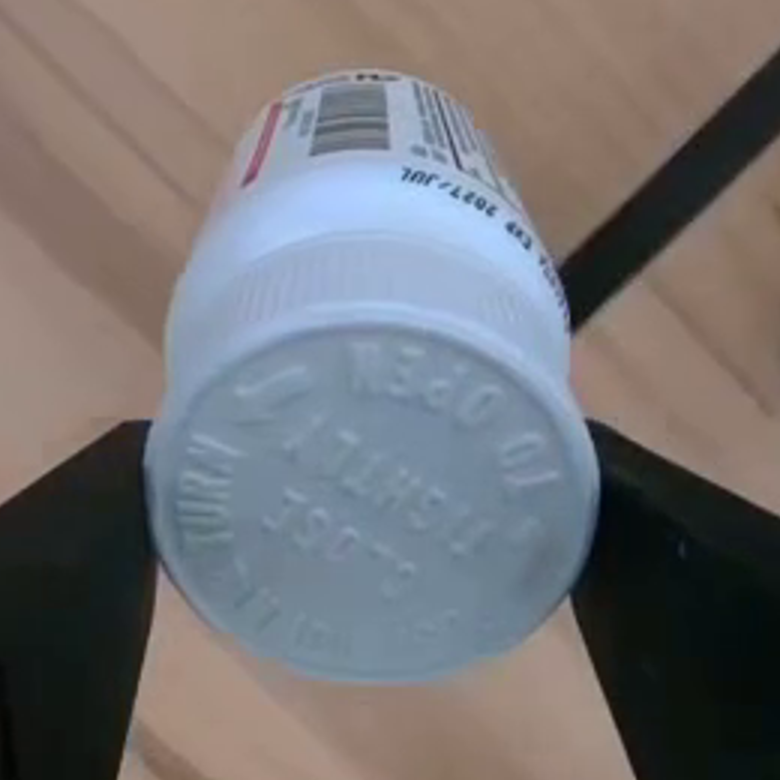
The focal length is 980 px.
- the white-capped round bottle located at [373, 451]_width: 0.040 meters
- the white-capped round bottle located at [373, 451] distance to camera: 0.088 meters
